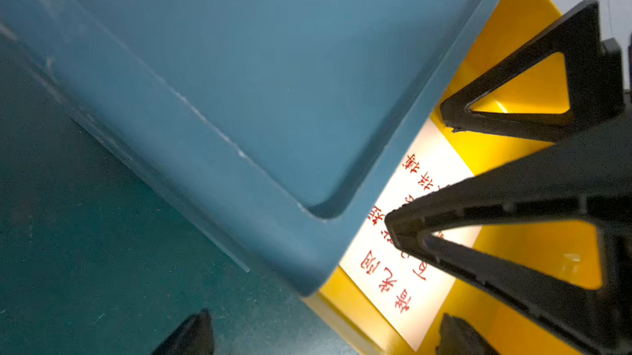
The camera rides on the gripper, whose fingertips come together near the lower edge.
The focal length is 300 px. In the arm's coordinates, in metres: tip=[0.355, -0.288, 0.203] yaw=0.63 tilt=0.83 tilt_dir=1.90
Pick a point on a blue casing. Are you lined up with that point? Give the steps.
Blue casing: pixel (273, 46)
Going straight down, the gripper lands at: (259, 294)
Gap right in the picture ≈ -0.026 m (measured in the arm's xy plane; from this camera angle, the point appears right of the landing spot)
Gap up in the picture ≈ 0.073 m
Picture right, in the arm's axes = (cos(yaw), sin(yaw)) = (cos(0.63), sin(0.63)) = (0.808, 0.589)
Picture up, in the arm's axes = (-sin(yaw), cos(yaw)) = (-0.589, 0.808)
Move = gap right × picture right + gap up × picture up = -0.026 × (0.808, 0.589) + 0.073 × (-0.589, 0.808) = (-0.064, 0.044) m
Goal = tip + move = (0.355, -0.288) + (-0.064, 0.044) = (0.291, -0.244) m
Length of the move = √((-0.064)² + 0.044²) = 0.078 m
Lined up (within 0.02 m)? 0.078 ≥ 0.02, so no
